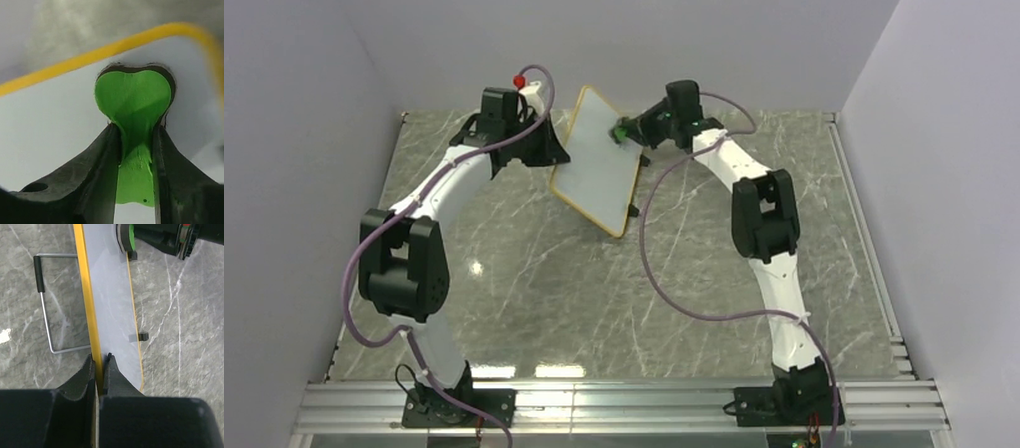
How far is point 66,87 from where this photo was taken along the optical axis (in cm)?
15.0

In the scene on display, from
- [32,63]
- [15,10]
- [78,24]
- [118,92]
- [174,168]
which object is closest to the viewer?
[174,168]

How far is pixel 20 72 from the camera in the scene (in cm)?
75.4

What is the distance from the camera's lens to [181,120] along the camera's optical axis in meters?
0.152

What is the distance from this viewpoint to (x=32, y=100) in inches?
6.21

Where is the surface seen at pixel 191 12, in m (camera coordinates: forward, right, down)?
(0.165, 0.045, -0.056)

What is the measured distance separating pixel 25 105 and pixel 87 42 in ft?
0.568

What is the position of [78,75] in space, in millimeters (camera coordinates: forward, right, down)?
(145, -15, -18)

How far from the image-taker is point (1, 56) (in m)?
0.596

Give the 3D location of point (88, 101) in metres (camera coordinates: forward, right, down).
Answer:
(0.152, -0.011, -0.005)

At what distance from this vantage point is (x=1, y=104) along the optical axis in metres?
0.163

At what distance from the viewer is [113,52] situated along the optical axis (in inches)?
5.37

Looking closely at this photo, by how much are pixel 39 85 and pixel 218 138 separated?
9.4cm

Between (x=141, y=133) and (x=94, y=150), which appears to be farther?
(x=141, y=133)

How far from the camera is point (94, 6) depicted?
266 millimetres

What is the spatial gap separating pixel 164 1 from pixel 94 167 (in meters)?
0.127

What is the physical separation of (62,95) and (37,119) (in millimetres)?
21

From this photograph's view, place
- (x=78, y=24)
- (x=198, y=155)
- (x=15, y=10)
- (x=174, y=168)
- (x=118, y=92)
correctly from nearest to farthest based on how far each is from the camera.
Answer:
(x=174, y=168) → (x=118, y=92) → (x=198, y=155) → (x=78, y=24) → (x=15, y=10)

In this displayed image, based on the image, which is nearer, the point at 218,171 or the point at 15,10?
the point at 218,171

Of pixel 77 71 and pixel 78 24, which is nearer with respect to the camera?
pixel 77 71

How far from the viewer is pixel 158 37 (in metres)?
0.129

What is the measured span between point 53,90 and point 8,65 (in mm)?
589

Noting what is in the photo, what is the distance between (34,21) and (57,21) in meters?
0.099
